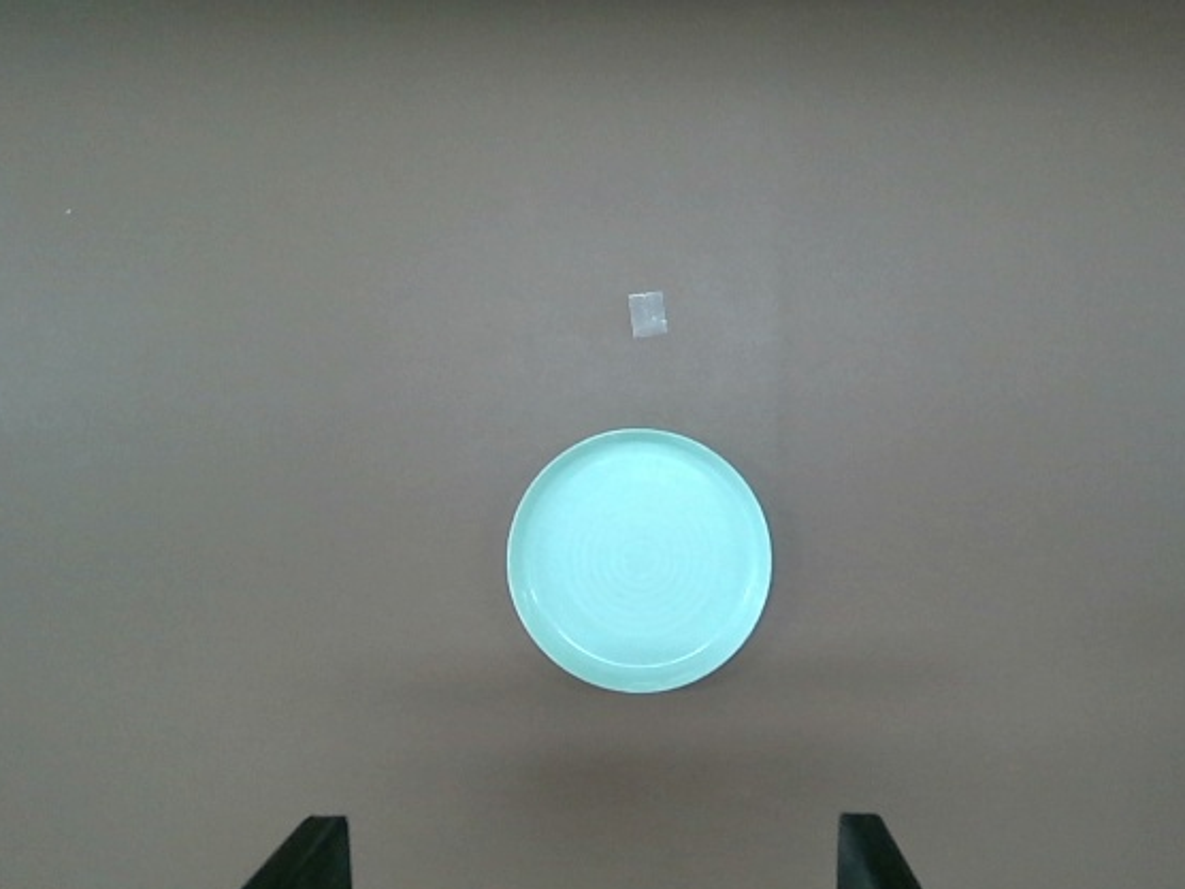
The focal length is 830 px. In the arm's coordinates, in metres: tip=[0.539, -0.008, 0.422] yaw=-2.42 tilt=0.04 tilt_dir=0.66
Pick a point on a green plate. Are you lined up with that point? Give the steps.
Green plate: pixel (642, 559)
Where the gripper would land: (656, 558)
Gap right in the picture ≈ -0.009 m
Gap up in the picture ≈ 0.000 m
Picture right, in the arm's axes = (cos(yaw), sin(yaw)) = (cos(-2.42), sin(-2.42)) = (-0.751, -0.661)
Picture up, in the arm's axes = (-sin(yaw), cos(yaw)) = (0.661, -0.751)
Move = gap right × picture right + gap up × picture up = -0.009 × (-0.751, -0.661) + 0.000 × (0.661, -0.751) = (0.007, 0.006) m
Target = tip + move = (0.539, -0.008) + (0.007, 0.006) = (0.546, -0.002) m
Length of the move = √(0.007² + 0.006²) = 0.009 m
Lined up (within 0.02 m)? 0.009 < 0.02, so yes
